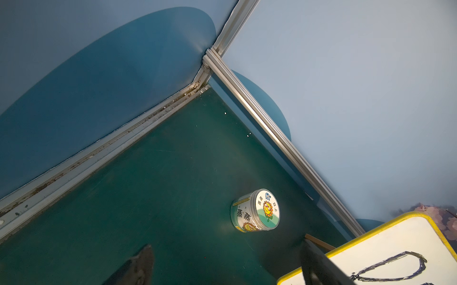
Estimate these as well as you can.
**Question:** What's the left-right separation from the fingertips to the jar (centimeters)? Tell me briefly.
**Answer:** 6.3 cm to the right to line up with the jar.

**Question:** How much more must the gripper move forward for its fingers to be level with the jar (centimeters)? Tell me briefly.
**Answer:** 18.1 cm.

